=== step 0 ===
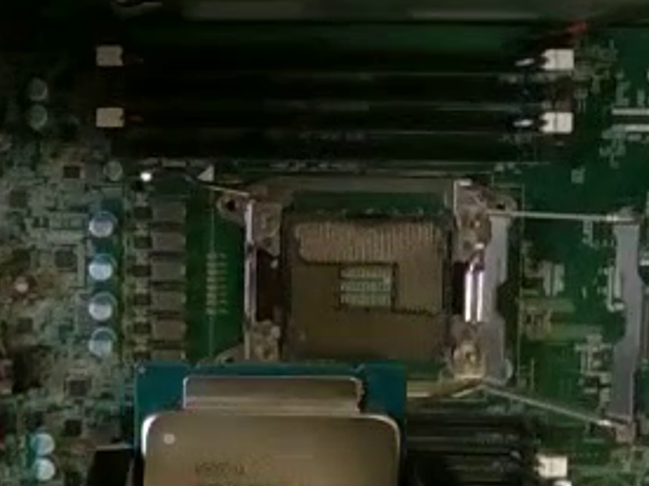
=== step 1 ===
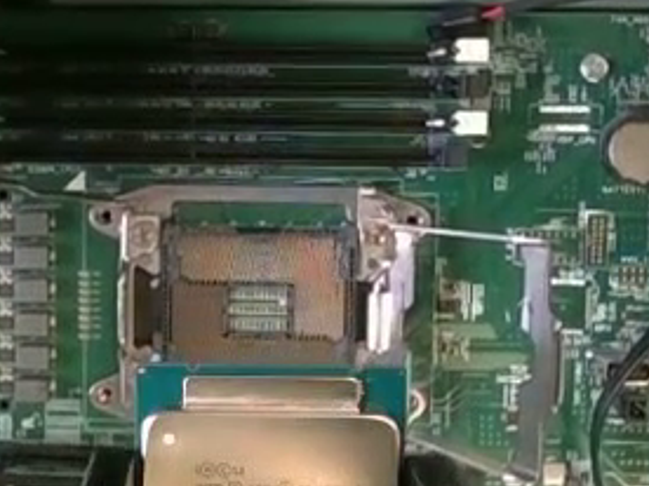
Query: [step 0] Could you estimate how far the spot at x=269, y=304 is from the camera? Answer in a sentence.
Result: The distance between the lens and the spot at x=269, y=304 is 32.8 centimeters.
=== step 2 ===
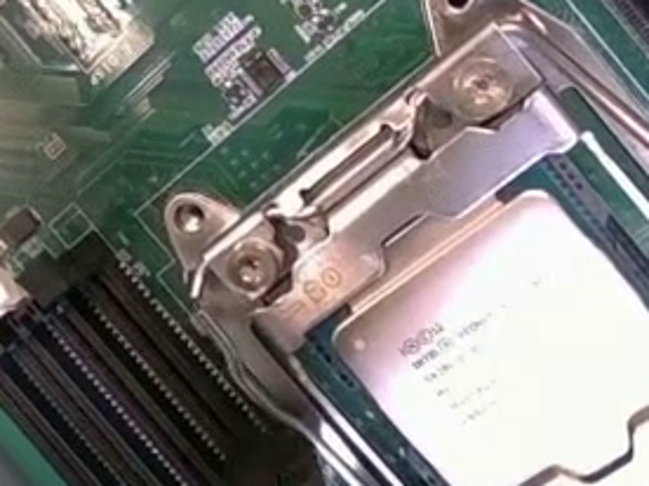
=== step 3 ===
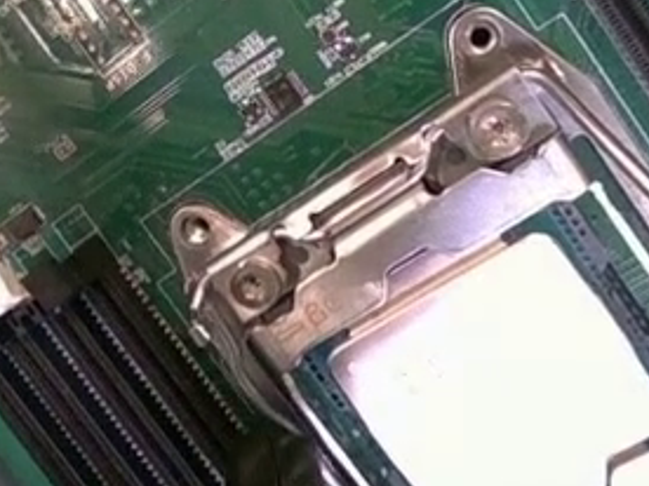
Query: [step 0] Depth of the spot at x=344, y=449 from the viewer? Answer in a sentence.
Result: The camera is separated from the spot at x=344, y=449 by 14.3 centimeters.
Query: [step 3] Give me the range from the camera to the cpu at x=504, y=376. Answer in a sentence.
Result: The picture puts the cpu at x=504, y=376 at a depth of 15.5 centimeters.
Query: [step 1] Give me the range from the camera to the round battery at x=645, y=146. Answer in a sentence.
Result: The round battery at x=645, y=146 sits 29.0 centimeters from the camera.
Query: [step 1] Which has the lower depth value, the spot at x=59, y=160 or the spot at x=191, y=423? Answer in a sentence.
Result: Out of the spot at x=59, y=160 and the spot at x=191, y=423, closest to the camera is the spot at x=191, y=423.
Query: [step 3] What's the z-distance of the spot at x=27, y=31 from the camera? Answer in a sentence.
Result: Measured from the camera, the spot at x=27, y=31 is 15.5 centimeters away.
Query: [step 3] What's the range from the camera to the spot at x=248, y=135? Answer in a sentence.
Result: The spot at x=248, y=135 lies at roughly 15.6 centimeters from the camera.
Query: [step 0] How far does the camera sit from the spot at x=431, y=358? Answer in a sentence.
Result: The spot at x=431, y=358 appears at a camera distance of 33.4 centimeters.
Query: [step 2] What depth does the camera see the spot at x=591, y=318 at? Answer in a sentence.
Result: From the lens, the spot at x=591, y=318 is about 14.9 centimeters away.
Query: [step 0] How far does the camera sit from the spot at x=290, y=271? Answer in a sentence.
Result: The spot at x=290, y=271 lies at roughly 32.7 centimeters from the camera.
